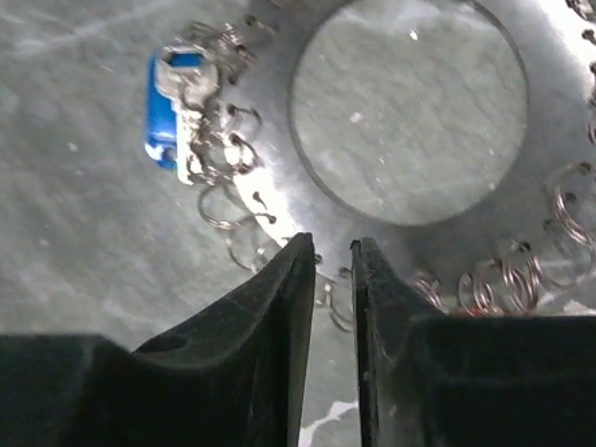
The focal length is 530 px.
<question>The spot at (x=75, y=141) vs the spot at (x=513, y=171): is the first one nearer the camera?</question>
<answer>no</answer>
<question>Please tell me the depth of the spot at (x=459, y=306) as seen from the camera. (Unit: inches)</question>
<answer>8 inches</answer>
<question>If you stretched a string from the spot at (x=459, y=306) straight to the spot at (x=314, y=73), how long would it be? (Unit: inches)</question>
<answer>4 inches</answer>
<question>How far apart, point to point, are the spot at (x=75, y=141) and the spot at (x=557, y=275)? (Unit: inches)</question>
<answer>8 inches</answer>
